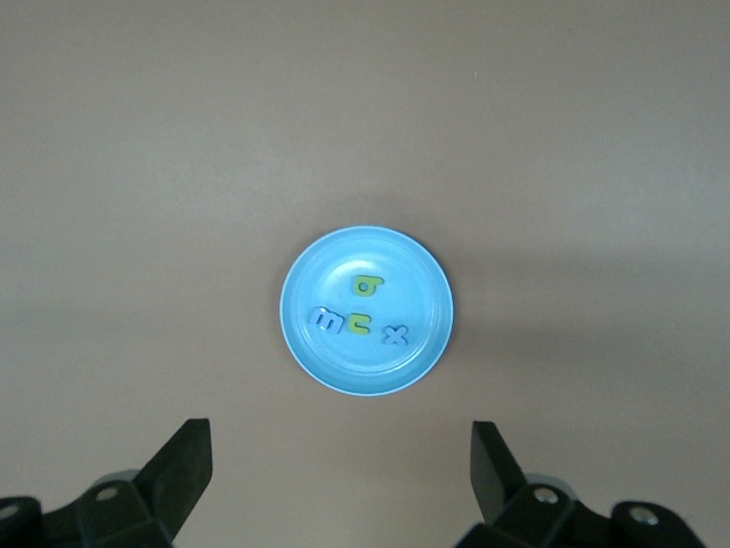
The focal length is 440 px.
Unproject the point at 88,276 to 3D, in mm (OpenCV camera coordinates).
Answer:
(-351, -3, 549)

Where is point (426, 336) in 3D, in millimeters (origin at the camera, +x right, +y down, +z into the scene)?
(68, 68, 528)

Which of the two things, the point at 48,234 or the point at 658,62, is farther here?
the point at 48,234

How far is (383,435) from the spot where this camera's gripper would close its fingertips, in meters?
0.415

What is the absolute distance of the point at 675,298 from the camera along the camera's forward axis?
515mm

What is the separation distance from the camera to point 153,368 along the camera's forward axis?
0.561m

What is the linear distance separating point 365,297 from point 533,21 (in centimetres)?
36.2

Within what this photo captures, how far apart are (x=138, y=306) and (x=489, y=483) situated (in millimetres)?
534

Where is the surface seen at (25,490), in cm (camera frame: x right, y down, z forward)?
(-46.3, 28.5, 59.3)

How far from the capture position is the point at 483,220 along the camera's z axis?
51.5cm

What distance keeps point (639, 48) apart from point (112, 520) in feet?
1.994

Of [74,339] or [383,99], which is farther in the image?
[74,339]

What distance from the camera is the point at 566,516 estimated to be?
3.85 inches

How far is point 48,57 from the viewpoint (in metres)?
0.517

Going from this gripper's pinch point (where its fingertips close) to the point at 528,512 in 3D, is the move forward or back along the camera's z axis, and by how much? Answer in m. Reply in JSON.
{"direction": "back", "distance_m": 0.065}

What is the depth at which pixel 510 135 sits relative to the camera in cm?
50.2

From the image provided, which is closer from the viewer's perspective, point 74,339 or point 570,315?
point 570,315

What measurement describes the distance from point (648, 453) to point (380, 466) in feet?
1.089

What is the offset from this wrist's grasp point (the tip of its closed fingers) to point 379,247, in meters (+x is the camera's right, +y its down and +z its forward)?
(0.023, -0.099, 0.354)

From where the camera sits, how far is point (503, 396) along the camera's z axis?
1.774 feet

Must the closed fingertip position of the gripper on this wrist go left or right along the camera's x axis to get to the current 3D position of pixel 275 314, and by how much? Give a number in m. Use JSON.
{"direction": "left", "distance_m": 0.104}

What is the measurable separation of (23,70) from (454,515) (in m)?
0.758

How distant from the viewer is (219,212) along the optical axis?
53.0 centimetres

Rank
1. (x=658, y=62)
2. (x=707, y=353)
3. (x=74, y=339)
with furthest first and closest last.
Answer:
(x=74, y=339) > (x=707, y=353) > (x=658, y=62)

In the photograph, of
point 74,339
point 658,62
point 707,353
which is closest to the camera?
point 658,62

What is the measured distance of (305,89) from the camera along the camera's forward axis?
1.664 ft

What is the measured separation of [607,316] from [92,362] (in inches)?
25.29
